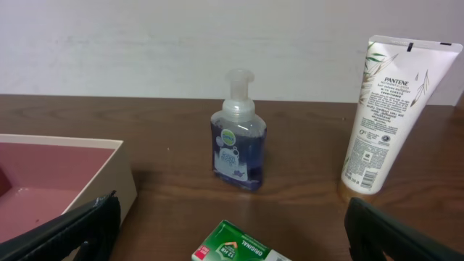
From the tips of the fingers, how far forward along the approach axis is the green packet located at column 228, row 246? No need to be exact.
4 inches
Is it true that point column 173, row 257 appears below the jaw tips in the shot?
yes
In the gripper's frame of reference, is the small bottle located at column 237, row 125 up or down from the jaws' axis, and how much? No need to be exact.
2 inches down
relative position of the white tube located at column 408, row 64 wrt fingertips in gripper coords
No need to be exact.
7 inches to the right; 1 inch up; 7 inches forward
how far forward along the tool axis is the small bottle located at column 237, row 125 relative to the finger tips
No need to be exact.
8 inches
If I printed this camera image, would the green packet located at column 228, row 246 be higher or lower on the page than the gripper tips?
lower
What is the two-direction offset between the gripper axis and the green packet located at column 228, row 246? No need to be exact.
0 inches to the left; 5 inches down
